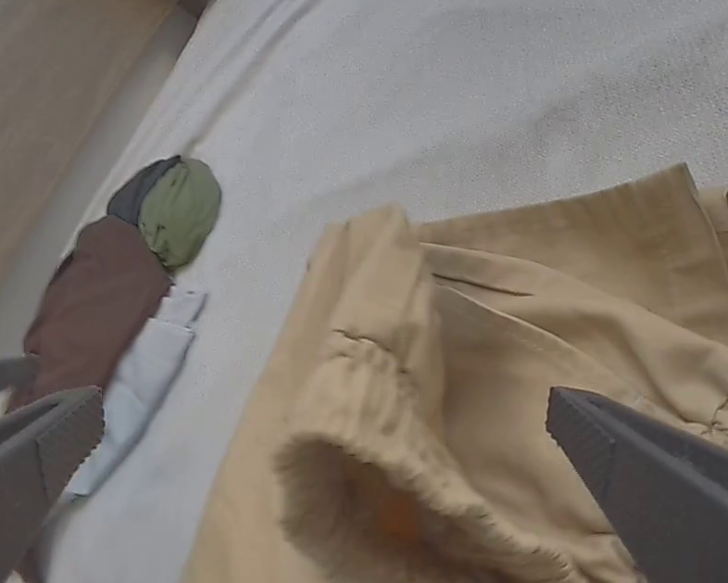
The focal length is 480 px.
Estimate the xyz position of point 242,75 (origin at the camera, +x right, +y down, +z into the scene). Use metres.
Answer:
(-0.167, -0.289, 0.596)

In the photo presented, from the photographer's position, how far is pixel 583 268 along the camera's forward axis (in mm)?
181

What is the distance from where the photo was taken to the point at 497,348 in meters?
0.179

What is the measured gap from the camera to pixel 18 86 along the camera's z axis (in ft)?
2.671

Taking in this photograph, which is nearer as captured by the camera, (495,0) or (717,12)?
(717,12)

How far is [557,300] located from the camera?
17.1cm

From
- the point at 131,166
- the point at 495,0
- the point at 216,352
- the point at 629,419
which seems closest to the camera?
the point at 629,419

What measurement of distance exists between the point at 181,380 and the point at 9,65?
0.918 m

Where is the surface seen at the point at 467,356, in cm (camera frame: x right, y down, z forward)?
(3.9, 2.5, 18.6)

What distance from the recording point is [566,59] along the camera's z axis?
23.1cm

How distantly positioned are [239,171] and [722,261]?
429 mm

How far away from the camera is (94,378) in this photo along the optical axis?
16.79 inches

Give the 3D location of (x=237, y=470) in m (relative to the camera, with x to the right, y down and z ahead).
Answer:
(-0.060, 0.090, 0.234)

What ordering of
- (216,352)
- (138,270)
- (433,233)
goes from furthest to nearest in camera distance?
(138,270) > (216,352) > (433,233)

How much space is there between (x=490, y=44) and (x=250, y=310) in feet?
0.819

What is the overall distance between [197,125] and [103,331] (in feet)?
1.058

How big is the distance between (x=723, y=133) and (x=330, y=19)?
1.483ft

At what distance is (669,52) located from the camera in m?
0.187

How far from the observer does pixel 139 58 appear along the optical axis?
1043 millimetres

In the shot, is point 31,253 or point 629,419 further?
point 31,253

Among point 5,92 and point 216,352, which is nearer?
point 216,352

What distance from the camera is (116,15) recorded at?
0.982 metres

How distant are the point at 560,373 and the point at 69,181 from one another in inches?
41.48
